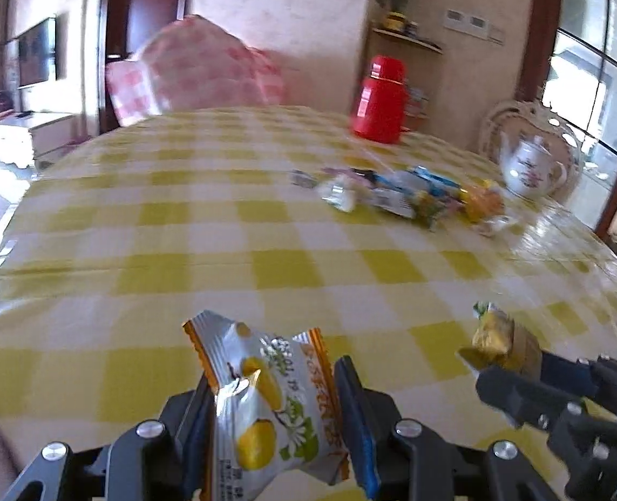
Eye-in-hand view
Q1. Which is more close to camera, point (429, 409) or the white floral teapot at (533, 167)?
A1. Point (429, 409).

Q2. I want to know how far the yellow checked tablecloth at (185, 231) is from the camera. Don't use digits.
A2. Thirteen inches.

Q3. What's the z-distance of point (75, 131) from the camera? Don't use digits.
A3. Ninety-three inches.

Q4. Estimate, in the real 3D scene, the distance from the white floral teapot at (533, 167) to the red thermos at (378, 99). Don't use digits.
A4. Seventeen inches.

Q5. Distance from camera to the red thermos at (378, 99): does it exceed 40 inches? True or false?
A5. False.

